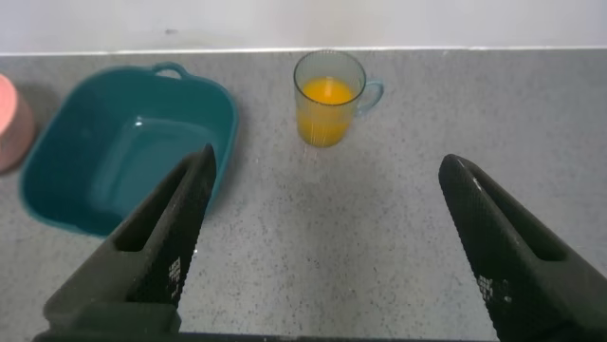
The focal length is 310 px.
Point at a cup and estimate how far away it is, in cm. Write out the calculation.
Pixel: (329, 76)
Edges: (297, 122), (357, 62)
Size in pixels = √((357 - 297)² + (122 - 62)²) = 85 px
Actual size ≈ 10.5 cm
Distance = focal length × actual size / size in pixels = 310 × 10.5 / 85 = 38.3 cm
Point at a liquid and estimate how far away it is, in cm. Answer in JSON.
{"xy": [323, 120], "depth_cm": 37.3}
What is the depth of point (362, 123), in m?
0.46
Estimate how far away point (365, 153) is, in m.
0.44
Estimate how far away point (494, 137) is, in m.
0.46
